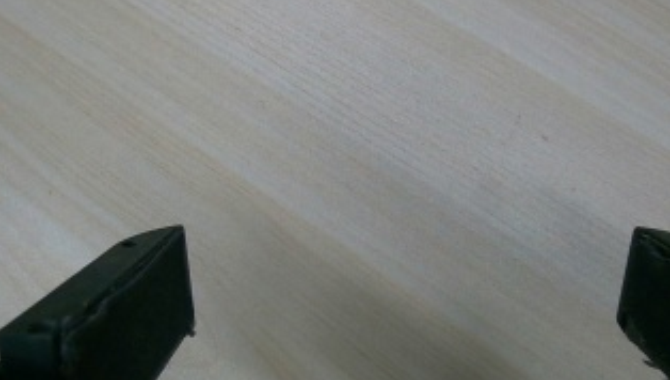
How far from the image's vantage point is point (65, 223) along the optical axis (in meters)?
0.147

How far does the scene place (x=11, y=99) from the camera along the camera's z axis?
0.523 feet

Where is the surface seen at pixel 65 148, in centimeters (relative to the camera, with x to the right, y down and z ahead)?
(-8.5, -1.3, 15.3)

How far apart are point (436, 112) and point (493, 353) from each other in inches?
2.91

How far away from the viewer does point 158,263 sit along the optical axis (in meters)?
0.080

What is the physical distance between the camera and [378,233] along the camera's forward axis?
0.449ft

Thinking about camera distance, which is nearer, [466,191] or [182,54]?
[466,191]

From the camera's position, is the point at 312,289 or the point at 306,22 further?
the point at 306,22

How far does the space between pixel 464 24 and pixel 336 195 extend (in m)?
0.071

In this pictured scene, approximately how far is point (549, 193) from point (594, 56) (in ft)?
0.159

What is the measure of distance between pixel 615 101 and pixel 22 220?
18.8 centimetres

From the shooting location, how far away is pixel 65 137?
154 millimetres

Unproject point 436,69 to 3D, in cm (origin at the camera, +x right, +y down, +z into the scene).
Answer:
(3.3, -3.8, 14.9)

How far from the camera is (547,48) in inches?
5.80

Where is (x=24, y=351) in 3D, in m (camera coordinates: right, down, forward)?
(-0.037, 0.020, 0.057)

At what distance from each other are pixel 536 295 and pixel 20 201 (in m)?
0.159

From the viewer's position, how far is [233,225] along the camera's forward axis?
14.2 cm

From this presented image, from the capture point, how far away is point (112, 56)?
160 millimetres

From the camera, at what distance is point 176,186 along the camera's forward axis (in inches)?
5.77

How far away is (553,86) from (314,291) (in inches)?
3.85
